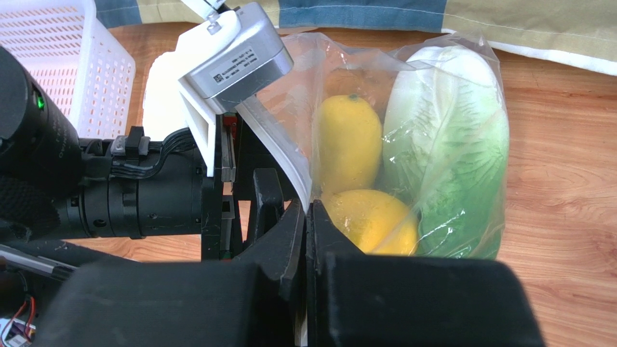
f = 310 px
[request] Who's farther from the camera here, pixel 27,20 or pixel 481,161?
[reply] pixel 27,20
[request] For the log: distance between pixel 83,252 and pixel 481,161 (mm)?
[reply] 514mm
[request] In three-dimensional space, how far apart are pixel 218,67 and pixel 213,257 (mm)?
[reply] 104mm
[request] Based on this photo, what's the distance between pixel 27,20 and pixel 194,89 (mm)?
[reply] 453mm
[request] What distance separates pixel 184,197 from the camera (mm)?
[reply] 168mm
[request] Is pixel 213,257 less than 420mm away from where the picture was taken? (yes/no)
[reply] yes
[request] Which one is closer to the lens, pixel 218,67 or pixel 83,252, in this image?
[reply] pixel 218,67
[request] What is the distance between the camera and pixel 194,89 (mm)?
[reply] 133mm
